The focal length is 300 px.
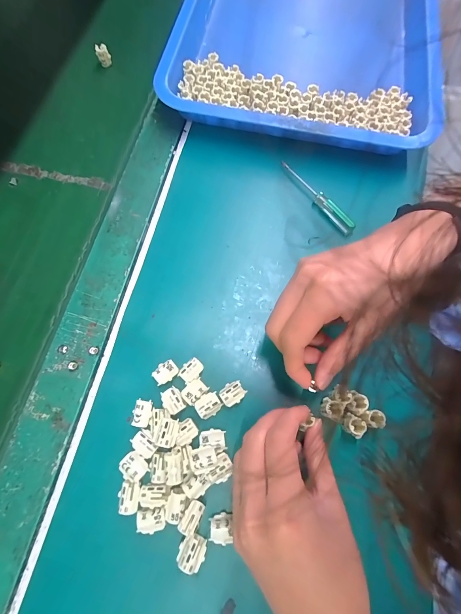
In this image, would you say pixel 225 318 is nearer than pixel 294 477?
No

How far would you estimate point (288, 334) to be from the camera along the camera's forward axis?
0.231 meters

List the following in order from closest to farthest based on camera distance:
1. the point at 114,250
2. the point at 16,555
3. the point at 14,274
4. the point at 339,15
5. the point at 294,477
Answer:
the point at 294,477, the point at 16,555, the point at 114,250, the point at 14,274, the point at 339,15

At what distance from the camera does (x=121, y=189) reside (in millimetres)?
347

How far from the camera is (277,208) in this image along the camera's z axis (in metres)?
0.352

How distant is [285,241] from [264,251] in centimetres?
2.7

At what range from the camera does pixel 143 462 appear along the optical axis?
0.250 meters

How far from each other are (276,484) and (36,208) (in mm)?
389

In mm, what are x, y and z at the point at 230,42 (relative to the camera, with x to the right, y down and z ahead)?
(0, -534, 608)

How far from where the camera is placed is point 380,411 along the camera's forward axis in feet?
0.843

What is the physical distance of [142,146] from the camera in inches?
14.48

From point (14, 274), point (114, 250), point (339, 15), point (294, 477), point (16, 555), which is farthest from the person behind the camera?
point (339, 15)

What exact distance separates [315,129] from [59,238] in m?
0.328

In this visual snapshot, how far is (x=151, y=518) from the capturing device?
23.3 centimetres

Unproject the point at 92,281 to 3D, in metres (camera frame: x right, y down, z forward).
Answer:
(-0.142, -0.027, 0.310)

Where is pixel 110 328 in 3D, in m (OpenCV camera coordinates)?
(-0.118, 0.021, 0.296)

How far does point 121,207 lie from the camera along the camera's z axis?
339 millimetres

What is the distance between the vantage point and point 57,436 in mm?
261

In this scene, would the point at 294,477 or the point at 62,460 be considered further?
the point at 62,460

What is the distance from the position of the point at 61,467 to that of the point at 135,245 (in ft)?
0.718

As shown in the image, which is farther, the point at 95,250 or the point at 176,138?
the point at 176,138

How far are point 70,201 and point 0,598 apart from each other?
1.219 ft

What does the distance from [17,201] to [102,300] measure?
7.13 inches
